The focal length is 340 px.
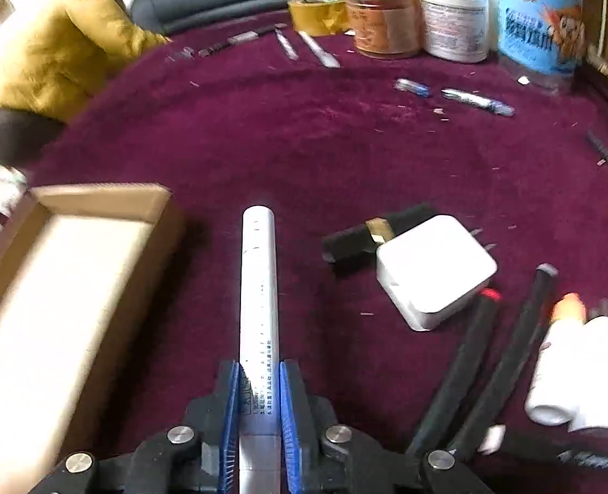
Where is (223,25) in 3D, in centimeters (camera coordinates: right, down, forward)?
(-13.6, -43.2, 53.4)

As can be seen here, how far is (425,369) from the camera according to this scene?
0.154m

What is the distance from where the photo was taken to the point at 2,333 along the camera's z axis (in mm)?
215

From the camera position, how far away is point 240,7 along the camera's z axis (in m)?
1.109

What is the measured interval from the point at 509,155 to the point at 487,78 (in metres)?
0.133

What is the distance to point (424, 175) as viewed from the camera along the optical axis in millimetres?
227

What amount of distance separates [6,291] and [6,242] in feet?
0.167

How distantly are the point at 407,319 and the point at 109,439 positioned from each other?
18.8cm

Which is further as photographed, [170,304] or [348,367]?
[170,304]

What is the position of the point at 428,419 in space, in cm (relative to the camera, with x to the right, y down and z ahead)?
(5.9, 7.5, 13.0)

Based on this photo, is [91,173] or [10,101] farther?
[10,101]

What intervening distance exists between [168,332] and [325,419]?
0.142 metres

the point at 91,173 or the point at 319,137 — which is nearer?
the point at 319,137

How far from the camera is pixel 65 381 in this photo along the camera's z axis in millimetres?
178

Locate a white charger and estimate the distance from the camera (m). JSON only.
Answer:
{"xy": [435, 269], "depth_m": 0.159}

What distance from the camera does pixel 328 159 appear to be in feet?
0.828

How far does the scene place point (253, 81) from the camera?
0.356 metres

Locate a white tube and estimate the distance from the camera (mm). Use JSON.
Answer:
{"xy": [258, 307], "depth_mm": 125}

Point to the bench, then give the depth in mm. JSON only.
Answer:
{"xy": [329, 155], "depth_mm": 255}

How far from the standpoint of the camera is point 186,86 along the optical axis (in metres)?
0.393
